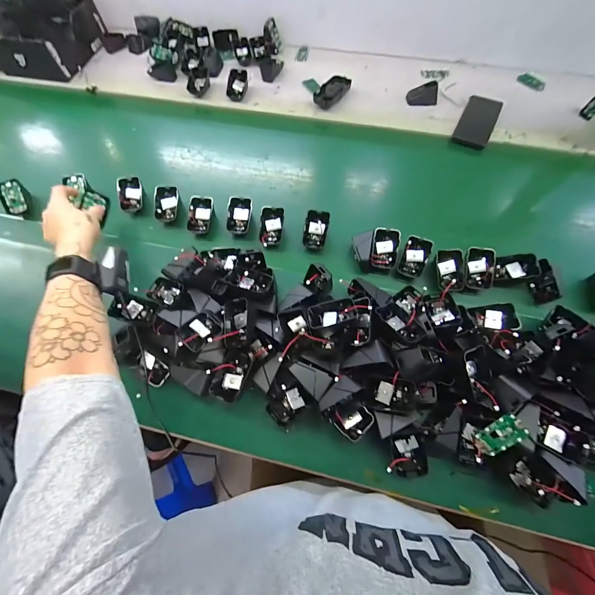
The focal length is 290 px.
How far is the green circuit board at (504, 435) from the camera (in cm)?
37.5
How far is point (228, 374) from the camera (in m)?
0.414
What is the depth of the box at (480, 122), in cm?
64.1
